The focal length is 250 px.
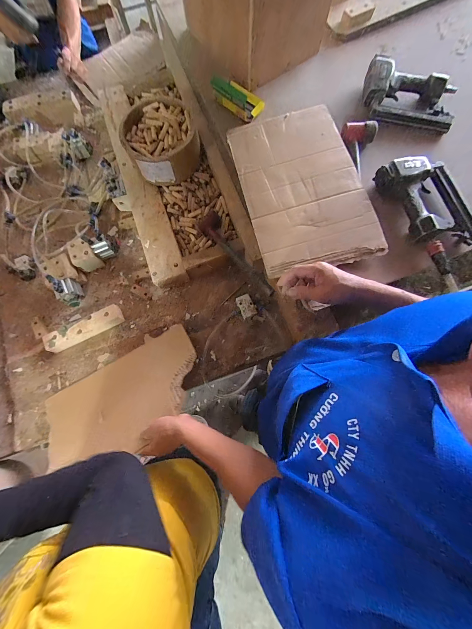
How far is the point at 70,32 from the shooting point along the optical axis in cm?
100.6

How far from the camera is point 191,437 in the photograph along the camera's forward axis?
19.59 inches

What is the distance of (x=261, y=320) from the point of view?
637 millimetres

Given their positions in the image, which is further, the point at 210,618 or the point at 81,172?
the point at 81,172

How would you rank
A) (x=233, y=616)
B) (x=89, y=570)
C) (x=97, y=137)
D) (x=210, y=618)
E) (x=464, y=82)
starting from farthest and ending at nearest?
(x=233, y=616), (x=97, y=137), (x=464, y=82), (x=210, y=618), (x=89, y=570)

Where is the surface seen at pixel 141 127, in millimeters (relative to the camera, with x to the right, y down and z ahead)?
(-285, -560, 747)

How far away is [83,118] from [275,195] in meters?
0.877

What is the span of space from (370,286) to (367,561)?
0.393 m

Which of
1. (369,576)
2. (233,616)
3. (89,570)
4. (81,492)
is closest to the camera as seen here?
(369,576)

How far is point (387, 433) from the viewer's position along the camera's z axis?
0.190 m

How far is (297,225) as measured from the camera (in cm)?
59.3

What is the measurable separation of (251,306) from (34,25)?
1.085m

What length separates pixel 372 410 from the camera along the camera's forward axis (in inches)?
8.29

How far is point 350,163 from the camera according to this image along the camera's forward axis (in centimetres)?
60.6

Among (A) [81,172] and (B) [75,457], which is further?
(A) [81,172]

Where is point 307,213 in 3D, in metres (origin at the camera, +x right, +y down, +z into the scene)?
(0.170, -0.240, 0.590)

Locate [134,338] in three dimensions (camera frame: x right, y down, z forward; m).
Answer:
(-0.298, 0.071, 0.732)

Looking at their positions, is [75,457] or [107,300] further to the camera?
[107,300]

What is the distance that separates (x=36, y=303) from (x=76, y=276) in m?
0.165

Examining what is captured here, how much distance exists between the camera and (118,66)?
3.509 feet

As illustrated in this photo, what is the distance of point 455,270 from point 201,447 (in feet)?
3.009

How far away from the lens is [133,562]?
0.826 ft

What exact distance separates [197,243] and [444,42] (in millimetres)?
940
